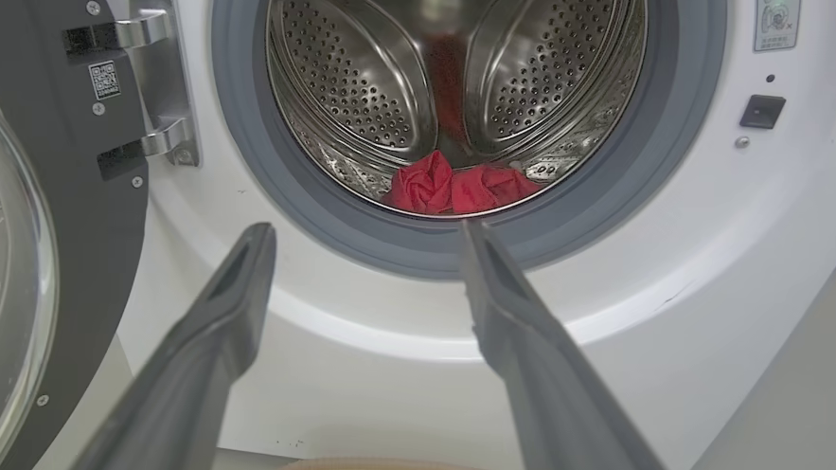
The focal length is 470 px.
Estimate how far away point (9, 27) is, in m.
0.23
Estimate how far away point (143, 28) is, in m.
0.30
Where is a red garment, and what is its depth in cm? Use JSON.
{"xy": [420, 192], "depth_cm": 53.6}
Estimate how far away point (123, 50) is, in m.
0.30
